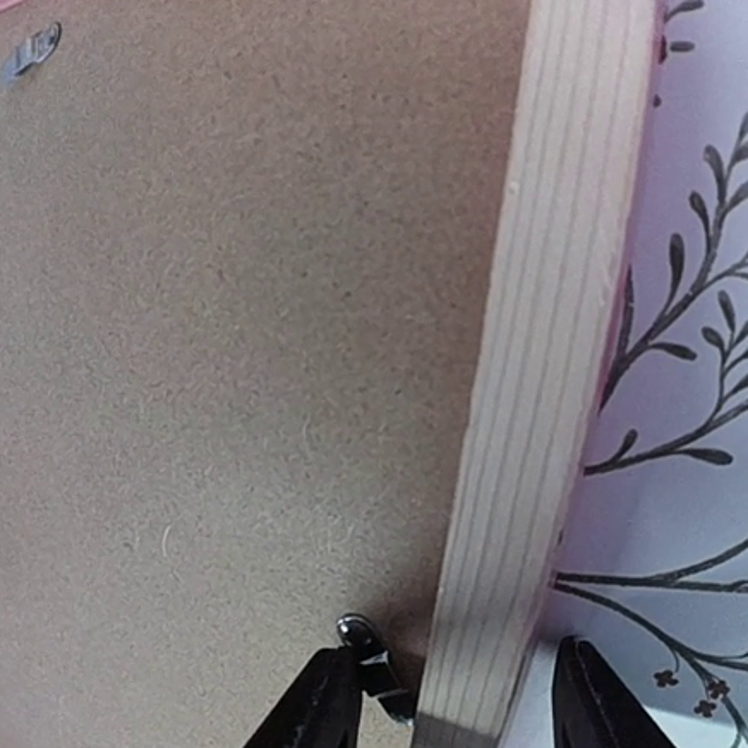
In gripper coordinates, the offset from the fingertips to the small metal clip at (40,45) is 10.6 cm to the left, 11.7 cm up and 7.3 cm forward.
